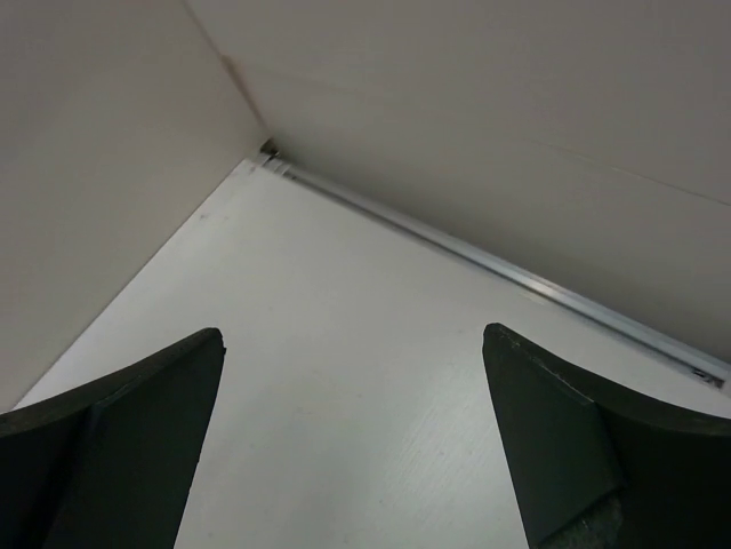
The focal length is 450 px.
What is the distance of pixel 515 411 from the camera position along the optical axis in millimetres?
117

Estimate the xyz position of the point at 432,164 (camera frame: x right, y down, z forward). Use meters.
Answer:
(0.069, -0.120, 0.479)

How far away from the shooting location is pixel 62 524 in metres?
0.07

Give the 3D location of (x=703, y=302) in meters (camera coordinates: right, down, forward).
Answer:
(0.287, 0.021, 0.382)

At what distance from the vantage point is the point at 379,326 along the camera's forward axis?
19.18 inches

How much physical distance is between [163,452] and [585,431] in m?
0.09

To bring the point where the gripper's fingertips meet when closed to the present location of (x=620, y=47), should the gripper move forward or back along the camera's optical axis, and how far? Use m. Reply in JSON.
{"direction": "forward", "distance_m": 0.108}

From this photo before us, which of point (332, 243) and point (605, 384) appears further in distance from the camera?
point (332, 243)

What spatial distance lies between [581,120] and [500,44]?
7.8cm

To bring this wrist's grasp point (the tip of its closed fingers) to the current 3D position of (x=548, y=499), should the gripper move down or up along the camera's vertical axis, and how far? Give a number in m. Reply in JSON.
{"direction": "down", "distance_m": 0.029}

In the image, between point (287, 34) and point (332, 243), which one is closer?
point (287, 34)

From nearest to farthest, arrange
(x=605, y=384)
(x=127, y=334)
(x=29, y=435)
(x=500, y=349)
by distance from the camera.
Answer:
(x=29, y=435)
(x=605, y=384)
(x=500, y=349)
(x=127, y=334)

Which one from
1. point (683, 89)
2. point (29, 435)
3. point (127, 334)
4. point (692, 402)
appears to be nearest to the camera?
point (29, 435)

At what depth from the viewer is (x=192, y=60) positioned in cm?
56.3

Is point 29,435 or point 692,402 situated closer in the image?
point 29,435

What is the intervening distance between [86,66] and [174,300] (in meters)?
0.28

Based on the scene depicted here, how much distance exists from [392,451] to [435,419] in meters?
0.05

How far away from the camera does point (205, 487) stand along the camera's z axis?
1.493ft

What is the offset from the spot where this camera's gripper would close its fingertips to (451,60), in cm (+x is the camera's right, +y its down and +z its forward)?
(7.0, -18.7, 19.7)

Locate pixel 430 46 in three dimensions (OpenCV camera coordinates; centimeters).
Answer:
(4.8, -18.0, 34.8)

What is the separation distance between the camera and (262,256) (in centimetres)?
58.5

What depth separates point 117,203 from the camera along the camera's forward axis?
575 millimetres

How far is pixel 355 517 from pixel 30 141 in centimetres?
50.8

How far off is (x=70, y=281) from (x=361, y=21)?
0.48 m

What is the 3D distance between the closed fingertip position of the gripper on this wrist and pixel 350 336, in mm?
346

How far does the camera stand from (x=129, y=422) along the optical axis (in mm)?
92

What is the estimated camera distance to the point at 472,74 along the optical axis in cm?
34.5
